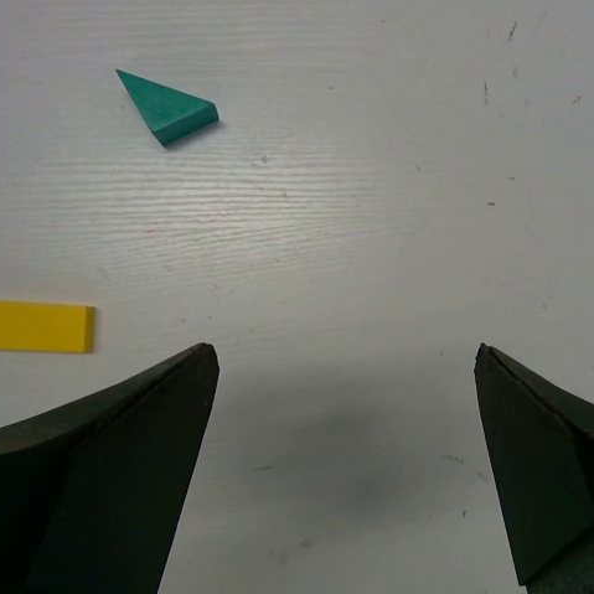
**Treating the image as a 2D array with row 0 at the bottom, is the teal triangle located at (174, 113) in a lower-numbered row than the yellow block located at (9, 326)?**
no

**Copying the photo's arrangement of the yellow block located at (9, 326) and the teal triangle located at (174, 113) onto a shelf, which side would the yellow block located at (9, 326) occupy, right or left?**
left

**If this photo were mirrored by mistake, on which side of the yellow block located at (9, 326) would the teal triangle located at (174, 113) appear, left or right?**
left

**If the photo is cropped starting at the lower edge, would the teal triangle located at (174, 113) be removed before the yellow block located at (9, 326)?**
no

